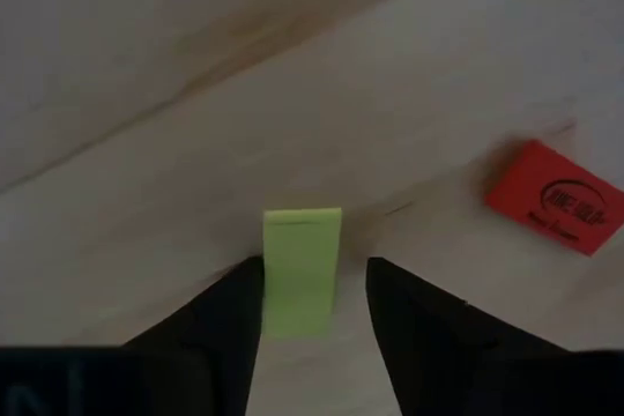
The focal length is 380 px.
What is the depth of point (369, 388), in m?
0.151
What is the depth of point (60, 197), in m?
0.096
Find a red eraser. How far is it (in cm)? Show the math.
Pixel: (549, 194)
Endpoints: (544, 234), (583, 169)
Size in the image = sqrt((583 - 544)^2 + (234 - 169)^2) = 76 px
True size ≈ 2.1 cm
Distance = focal length * true size / size in the image = 380 * 2.1 / 76 = 10.5 cm
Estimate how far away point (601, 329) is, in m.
0.150
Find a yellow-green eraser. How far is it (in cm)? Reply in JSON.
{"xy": [299, 230], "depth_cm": 10.6}
